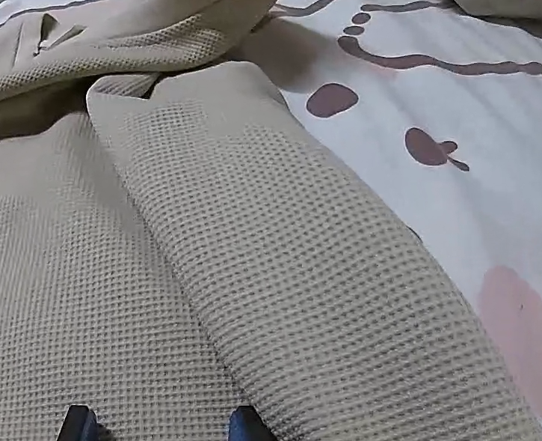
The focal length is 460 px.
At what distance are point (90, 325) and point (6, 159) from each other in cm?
10.7

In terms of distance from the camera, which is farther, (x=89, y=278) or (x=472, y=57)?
(x=472, y=57)

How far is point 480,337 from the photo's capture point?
0.102 meters

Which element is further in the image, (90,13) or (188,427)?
(90,13)

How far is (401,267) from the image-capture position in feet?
0.371

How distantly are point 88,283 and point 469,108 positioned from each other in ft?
0.591

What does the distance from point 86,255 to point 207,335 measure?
0.053 m

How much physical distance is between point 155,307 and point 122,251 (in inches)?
0.97

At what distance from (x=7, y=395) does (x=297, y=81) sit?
18.7 cm

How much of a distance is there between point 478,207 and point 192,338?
0.111 m

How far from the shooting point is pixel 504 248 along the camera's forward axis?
14.4 centimetres

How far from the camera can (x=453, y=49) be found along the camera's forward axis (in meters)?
0.239

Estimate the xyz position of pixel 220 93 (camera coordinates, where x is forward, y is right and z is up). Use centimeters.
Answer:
(18.0, -1.9, 5.1)

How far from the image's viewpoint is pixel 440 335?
10.3cm

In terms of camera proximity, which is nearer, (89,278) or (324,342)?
(324,342)

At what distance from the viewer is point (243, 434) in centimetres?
9.0

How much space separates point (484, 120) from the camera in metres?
0.192

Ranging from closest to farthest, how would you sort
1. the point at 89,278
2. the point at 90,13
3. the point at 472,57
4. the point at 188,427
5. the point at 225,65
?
the point at 188,427, the point at 89,278, the point at 225,65, the point at 472,57, the point at 90,13

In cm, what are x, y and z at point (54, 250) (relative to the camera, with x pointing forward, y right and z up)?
(14.1, -7.2, -0.9)

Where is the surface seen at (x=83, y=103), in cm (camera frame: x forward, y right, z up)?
(19.8, -8.4, 5.7)

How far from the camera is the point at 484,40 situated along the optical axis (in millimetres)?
248

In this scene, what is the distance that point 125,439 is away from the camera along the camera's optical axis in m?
0.098

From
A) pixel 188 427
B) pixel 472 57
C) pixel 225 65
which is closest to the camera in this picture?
pixel 188 427
